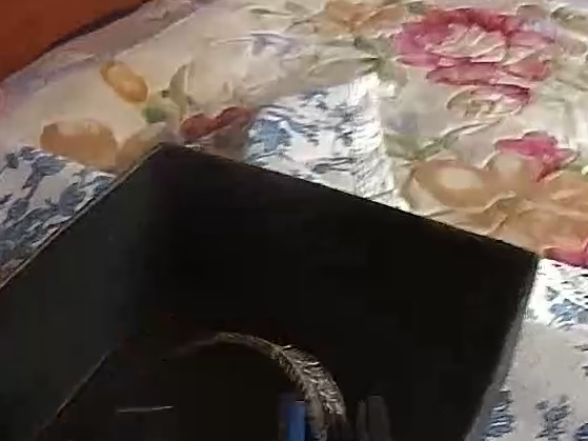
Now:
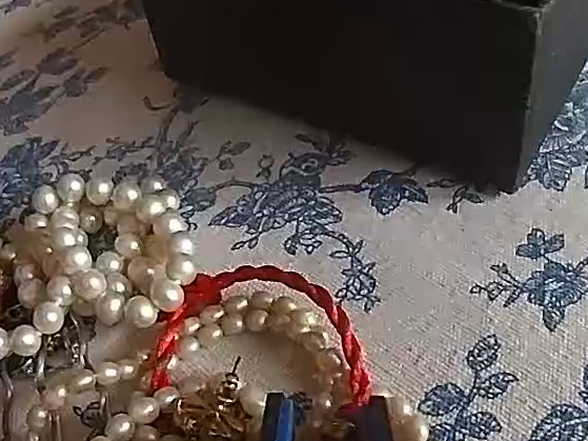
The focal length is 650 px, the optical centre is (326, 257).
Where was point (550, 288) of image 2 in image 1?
out of view
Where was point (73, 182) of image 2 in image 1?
out of view
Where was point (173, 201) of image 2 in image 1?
out of view
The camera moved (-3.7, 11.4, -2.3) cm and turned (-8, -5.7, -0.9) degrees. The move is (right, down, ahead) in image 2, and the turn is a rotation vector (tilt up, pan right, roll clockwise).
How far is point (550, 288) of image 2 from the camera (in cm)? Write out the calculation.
In image 1: out of view, so can't triangulate
Depth by eye ~ 14.8 cm
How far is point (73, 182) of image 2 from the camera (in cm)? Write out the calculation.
In image 1: out of view, so can't triangulate
Depth by eye ~ 16.0 cm
